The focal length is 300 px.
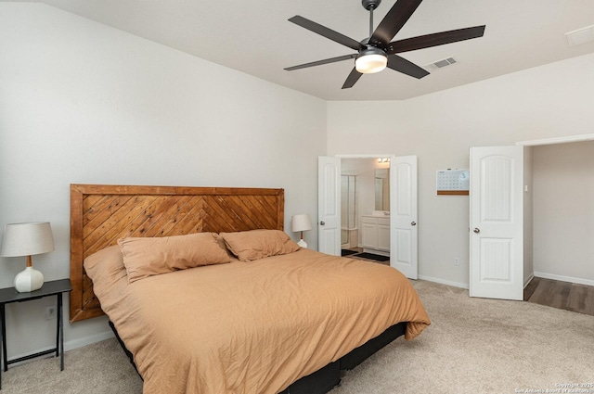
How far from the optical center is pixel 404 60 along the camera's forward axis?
2.29 meters

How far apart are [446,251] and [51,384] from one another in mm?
4849

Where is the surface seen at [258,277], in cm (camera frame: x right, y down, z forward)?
(-30, 64, 234)

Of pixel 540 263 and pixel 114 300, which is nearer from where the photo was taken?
pixel 114 300

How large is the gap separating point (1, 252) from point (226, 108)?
2593mm

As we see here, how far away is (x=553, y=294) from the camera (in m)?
4.11

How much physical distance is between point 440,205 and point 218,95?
3675 mm

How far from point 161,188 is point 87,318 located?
54.7 inches

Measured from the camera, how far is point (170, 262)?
2506 millimetres

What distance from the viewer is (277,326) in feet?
5.34

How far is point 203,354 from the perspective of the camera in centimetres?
138

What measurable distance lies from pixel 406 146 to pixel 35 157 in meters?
4.81

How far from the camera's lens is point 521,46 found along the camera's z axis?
3.23 m

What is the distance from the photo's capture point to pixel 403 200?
195 inches

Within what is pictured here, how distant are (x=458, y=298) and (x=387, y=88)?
316 centimetres

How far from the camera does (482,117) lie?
14.0ft

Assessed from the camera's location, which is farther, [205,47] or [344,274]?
[205,47]

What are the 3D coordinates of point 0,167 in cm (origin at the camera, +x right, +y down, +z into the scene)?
(-242, -24, 242)

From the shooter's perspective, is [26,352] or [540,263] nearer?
[26,352]

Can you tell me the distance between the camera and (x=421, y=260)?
4895 mm

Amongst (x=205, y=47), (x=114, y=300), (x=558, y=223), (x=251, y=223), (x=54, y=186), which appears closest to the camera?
(x=114, y=300)

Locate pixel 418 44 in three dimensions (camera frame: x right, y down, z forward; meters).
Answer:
(0.85, -1.07, 2.09)

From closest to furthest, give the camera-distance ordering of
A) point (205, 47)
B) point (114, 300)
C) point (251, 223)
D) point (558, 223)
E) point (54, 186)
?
point (114, 300)
point (54, 186)
point (205, 47)
point (251, 223)
point (558, 223)
